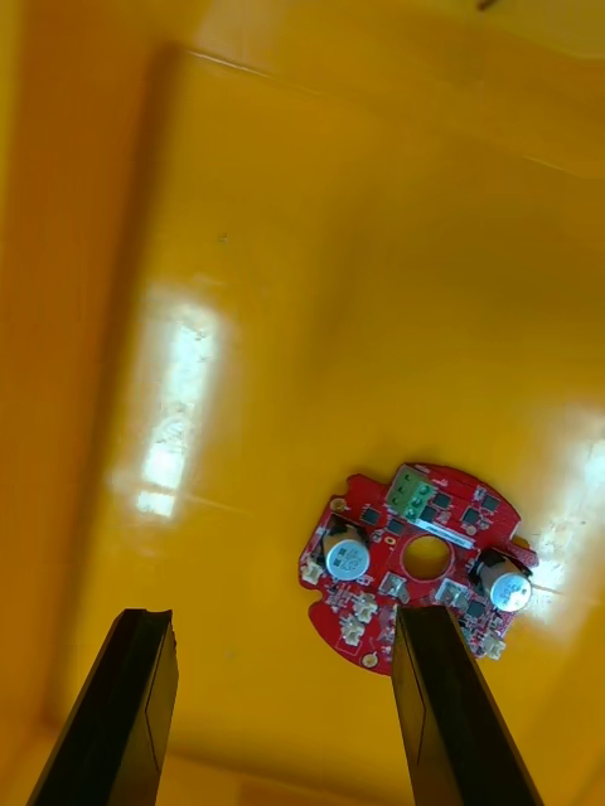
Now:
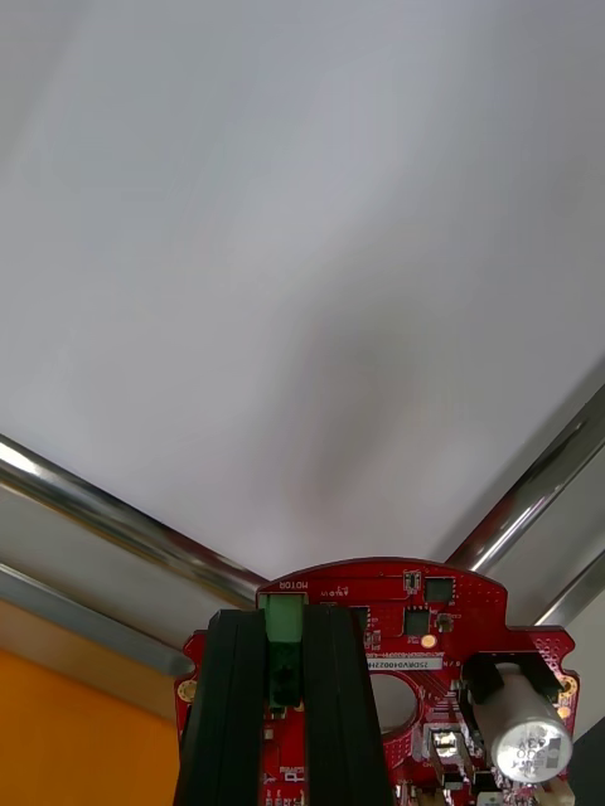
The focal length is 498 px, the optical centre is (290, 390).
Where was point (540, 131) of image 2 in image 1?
out of view
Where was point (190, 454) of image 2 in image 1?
out of view
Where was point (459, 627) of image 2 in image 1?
moved
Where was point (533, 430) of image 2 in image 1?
out of view
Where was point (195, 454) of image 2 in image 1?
out of view
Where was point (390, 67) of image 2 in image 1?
out of view
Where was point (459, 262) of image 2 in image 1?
out of view
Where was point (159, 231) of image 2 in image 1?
out of view
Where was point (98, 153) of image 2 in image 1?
out of view
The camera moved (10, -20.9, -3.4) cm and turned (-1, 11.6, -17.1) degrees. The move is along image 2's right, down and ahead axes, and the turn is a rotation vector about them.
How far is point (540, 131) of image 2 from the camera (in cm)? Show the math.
Match in image 1: out of view, so can't triangulate
Estimated depth: about 13.6 cm
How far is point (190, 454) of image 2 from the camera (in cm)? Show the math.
Match in image 1: out of view, so can't triangulate
Estimated depth: about 15.9 cm
